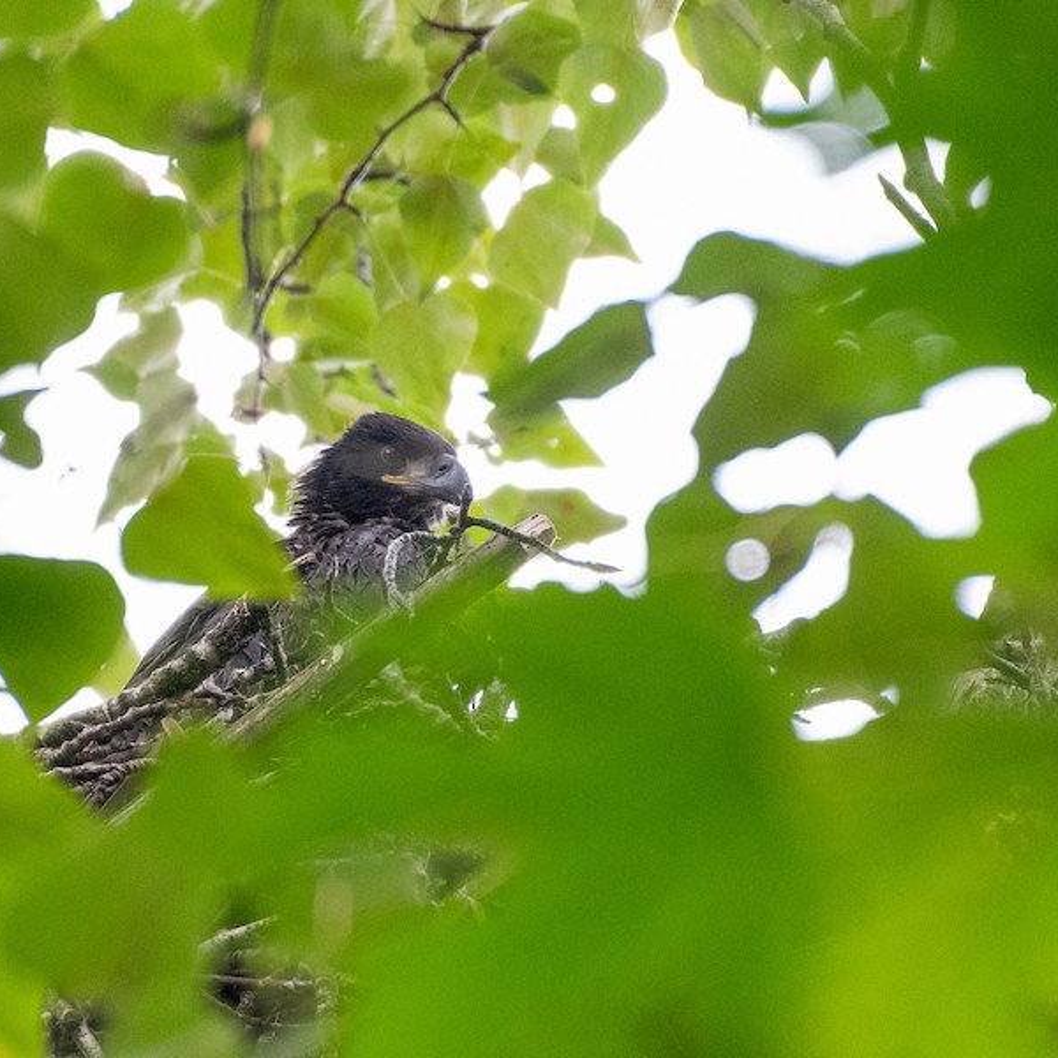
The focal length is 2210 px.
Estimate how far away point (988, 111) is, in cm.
75.1
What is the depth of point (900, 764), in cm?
76.4
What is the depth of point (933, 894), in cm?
76.0
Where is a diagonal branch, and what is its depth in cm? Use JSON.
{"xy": [344, 198], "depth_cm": 148.0}
